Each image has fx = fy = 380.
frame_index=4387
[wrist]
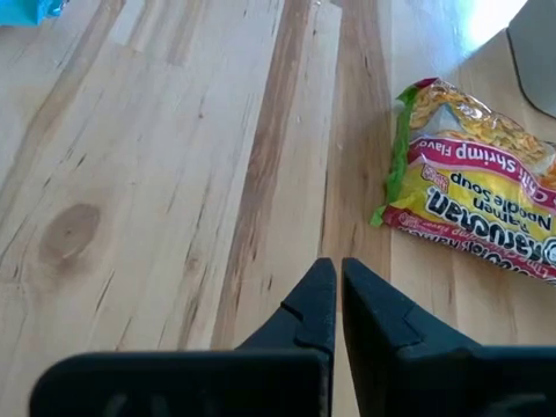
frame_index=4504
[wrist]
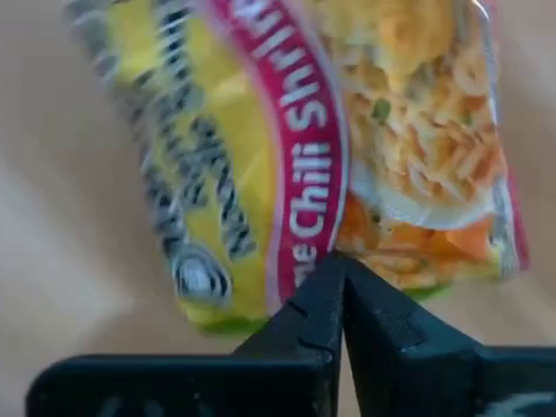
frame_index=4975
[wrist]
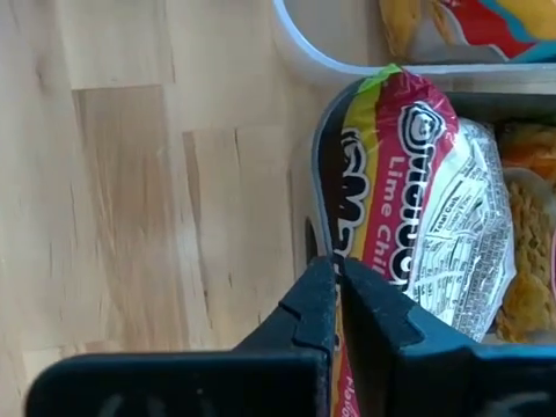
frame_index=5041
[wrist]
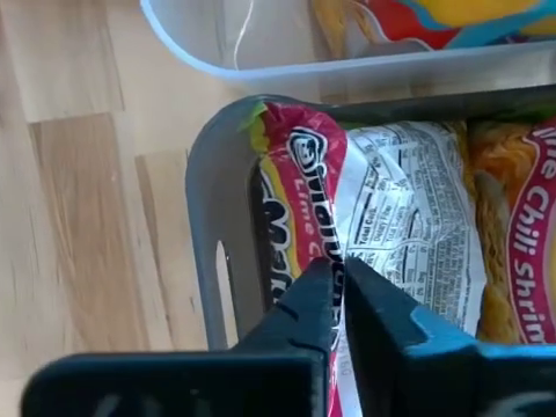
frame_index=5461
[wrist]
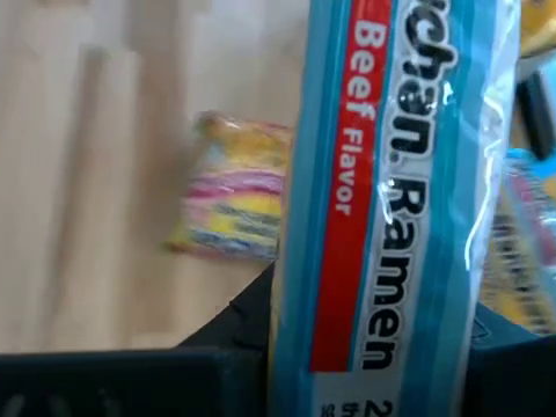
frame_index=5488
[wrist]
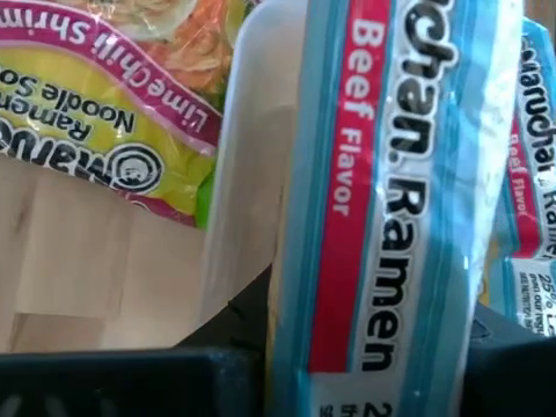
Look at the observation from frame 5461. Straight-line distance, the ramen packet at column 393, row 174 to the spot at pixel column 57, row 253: 0.28 metres.
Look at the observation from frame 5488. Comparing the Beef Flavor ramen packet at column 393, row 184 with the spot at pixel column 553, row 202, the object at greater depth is the spot at pixel column 553, row 202.
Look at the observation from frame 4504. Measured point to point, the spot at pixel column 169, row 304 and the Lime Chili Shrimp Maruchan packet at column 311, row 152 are 0.09 metres apart.
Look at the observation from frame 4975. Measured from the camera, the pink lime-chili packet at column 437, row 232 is 0.11 metres away.
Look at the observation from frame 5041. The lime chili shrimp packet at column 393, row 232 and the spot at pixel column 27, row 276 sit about 0.17 metres from each other.
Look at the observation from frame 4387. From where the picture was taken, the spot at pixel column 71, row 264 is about 0.16 metres away.
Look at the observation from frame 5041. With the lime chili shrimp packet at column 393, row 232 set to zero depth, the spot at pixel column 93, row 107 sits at 0.06 metres.
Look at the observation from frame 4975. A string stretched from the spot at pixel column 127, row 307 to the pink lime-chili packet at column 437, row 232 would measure 0.15 metres.
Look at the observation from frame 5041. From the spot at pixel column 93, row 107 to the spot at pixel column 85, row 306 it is 0.09 metres.
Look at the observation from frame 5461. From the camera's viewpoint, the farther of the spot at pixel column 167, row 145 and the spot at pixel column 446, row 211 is the spot at pixel column 167, row 145.
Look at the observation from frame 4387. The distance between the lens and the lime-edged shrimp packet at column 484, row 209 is 0.20 metres.
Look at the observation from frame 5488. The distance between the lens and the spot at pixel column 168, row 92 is 0.16 metres.
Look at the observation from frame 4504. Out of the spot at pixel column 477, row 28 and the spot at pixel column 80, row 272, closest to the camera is the spot at pixel column 477, row 28.
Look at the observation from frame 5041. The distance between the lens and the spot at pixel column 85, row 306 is 0.19 metres.
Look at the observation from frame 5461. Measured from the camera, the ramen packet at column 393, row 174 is 0.05 metres away.
